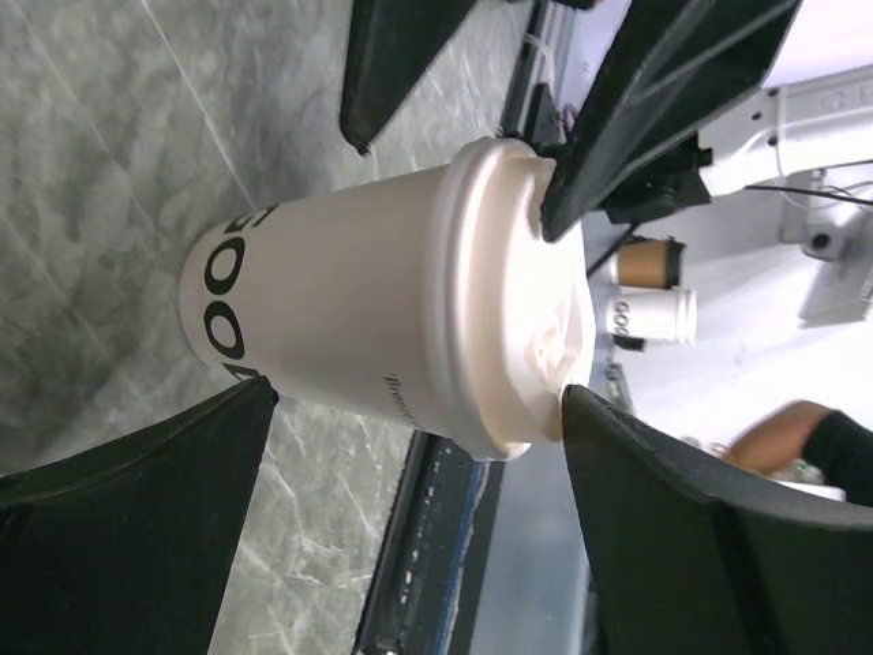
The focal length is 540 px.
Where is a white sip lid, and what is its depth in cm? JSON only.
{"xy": [510, 328], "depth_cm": 11.8}
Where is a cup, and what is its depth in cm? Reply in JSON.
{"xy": [411, 299], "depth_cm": 12.1}
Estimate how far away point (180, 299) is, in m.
0.18
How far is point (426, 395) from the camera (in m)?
0.13
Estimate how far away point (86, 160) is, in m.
0.15
